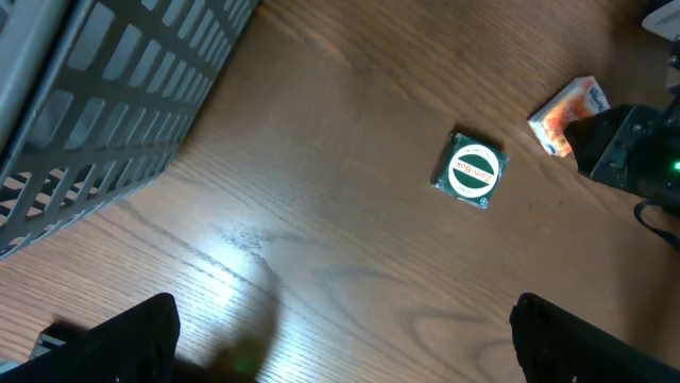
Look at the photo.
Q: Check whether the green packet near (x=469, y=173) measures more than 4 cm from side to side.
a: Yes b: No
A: a
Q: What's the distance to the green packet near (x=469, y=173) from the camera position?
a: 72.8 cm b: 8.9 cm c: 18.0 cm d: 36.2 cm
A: d
